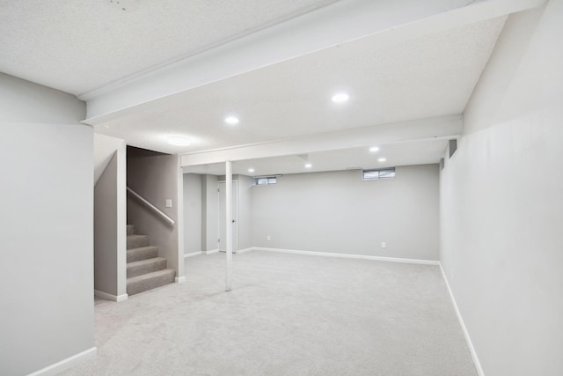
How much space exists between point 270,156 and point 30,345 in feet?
10.5

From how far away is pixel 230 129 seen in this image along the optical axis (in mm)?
3416

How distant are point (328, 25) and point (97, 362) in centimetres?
314

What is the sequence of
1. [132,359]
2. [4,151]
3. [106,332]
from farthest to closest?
[106,332] → [132,359] → [4,151]

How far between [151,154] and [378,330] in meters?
4.77

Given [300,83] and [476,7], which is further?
[300,83]

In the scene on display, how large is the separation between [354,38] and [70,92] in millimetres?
2383

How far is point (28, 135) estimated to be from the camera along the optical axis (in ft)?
7.16

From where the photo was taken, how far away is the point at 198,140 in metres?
4.04

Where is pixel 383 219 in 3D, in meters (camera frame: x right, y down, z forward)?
(2.41, 0.75, 6.59)

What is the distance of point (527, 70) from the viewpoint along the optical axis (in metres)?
1.21

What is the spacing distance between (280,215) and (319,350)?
5301 mm

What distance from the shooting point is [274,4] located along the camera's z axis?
50.4 inches

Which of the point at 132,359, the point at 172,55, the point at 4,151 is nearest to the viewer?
the point at 172,55

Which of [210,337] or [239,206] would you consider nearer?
[210,337]

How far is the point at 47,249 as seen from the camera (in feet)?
7.41

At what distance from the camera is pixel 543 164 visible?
1091 mm

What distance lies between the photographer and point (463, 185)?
279 cm

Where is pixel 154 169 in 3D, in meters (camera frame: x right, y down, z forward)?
(-2.42, -0.35, 5.33)

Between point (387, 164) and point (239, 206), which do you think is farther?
point (239, 206)

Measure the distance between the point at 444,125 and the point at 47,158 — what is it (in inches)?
147

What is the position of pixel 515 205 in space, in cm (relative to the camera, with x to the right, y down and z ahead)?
(117, 9, 139)

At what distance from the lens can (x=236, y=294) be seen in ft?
13.9
